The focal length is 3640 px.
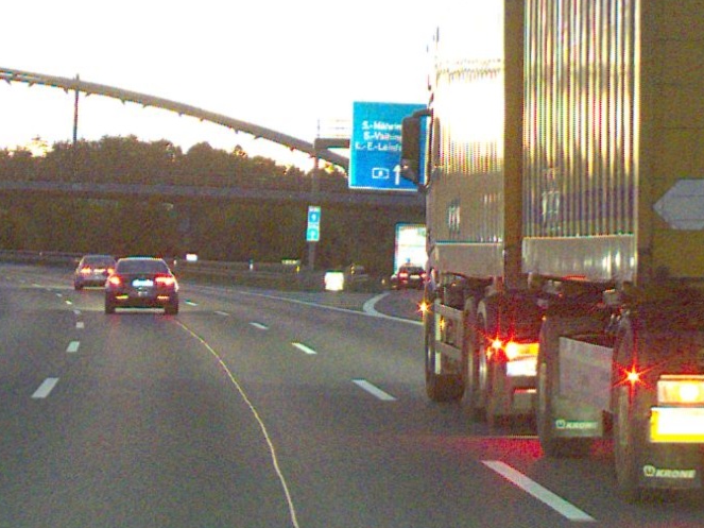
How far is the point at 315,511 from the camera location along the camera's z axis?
67.9ft

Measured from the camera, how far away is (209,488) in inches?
896

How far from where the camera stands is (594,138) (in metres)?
25.7

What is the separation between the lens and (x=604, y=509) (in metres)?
21.0

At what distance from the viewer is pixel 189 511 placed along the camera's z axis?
2064 centimetres

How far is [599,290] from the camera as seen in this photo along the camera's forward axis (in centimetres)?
2653

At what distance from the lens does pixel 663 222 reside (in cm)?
2178

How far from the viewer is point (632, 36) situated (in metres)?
23.3

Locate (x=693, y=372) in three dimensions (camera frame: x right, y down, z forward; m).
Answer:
(1.92, 0.60, 20.47)

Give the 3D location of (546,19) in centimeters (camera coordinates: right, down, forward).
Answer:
(153, -192, 2884)

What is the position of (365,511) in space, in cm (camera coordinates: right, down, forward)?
(8, 140, 2069)

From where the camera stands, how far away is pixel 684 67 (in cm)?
2059
